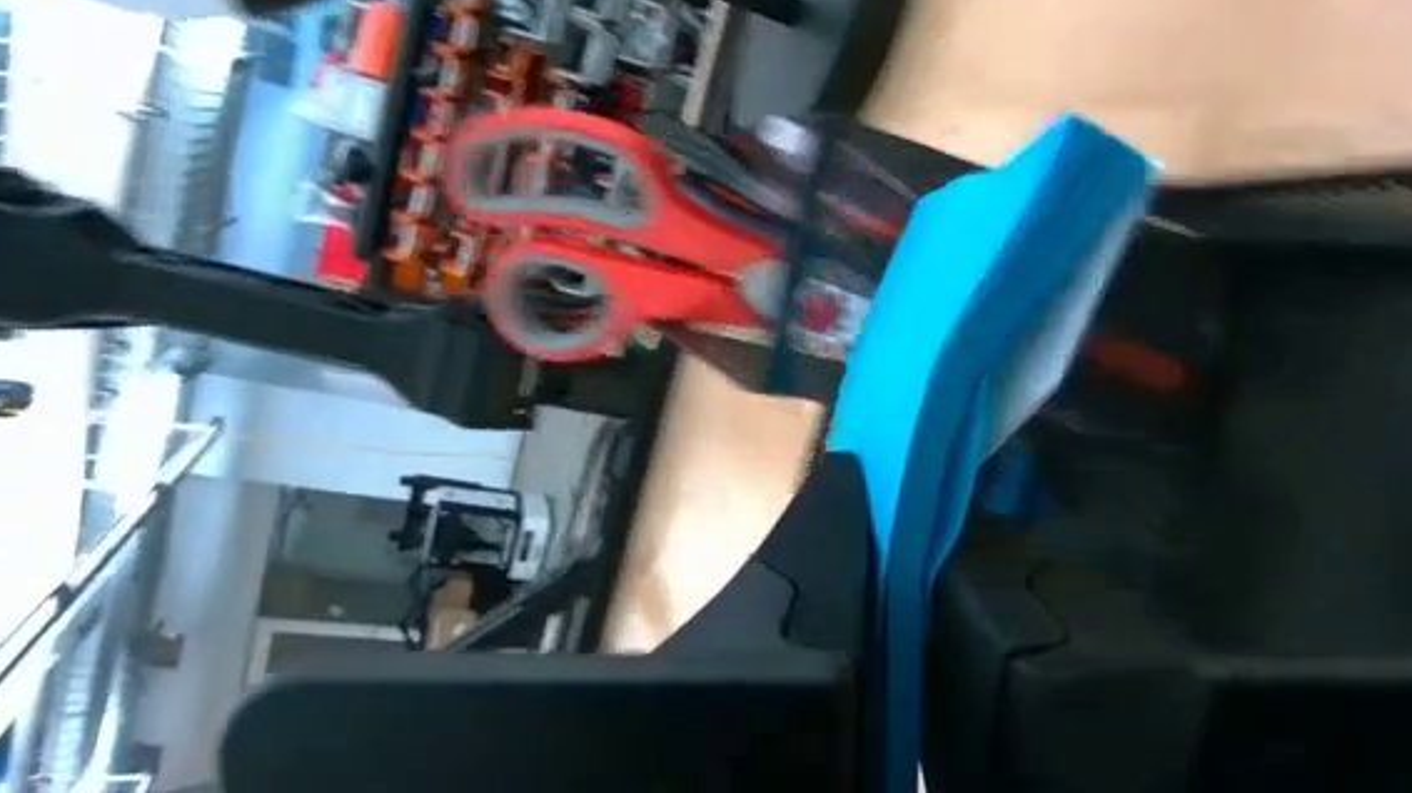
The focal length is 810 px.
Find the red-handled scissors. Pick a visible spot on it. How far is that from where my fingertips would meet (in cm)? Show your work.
Where the fingertips would meet: pixel (867, 484), depth ≈ 10.9 cm
Red-handled scissors: pixel (639, 253), depth ≈ 22.0 cm
Ahead = object depth - fingertip depth = 22.0 - 10.9 = 11.1 cm
Right of the fingertips ≈ -5.1 cm
Down from the fingertips ≈ -4.4 cm
Total distance = sqrt(ahead^2 + right^2 + down^2) = sqrt(11.1^2 + (-5.1)^2 + (-4.4)^2) = 13.0 cm
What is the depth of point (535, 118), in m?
0.212
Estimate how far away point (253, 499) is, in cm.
464.5
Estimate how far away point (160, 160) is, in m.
3.901
